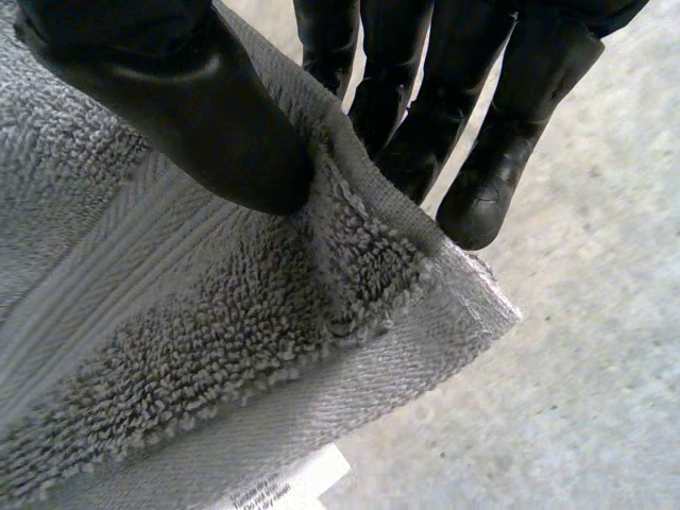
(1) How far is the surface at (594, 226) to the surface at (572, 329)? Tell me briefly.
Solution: approx 15.2 cm
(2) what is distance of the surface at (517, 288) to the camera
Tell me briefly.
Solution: I'd estimate 61.7 cm.
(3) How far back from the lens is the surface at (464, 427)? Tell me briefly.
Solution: Looks like 63.9 cm.
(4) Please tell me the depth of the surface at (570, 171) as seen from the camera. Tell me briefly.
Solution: That's 59.6 cm.
